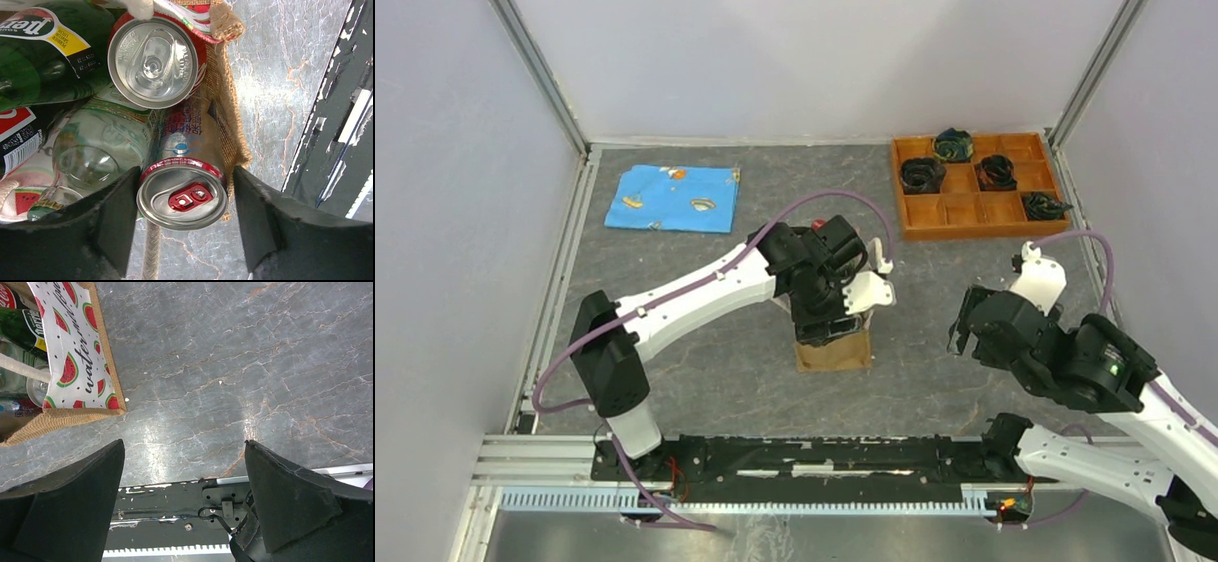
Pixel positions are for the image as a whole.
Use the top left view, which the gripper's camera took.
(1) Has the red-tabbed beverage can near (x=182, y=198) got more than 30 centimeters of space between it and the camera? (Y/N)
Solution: N
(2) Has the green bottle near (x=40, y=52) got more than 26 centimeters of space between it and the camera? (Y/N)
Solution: N
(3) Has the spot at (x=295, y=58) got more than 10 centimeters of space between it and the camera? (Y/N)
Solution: Y
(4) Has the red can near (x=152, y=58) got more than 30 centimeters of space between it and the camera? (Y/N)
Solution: N
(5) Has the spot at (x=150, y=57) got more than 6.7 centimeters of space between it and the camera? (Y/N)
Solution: Y
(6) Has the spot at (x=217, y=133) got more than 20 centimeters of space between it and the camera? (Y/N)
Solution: N
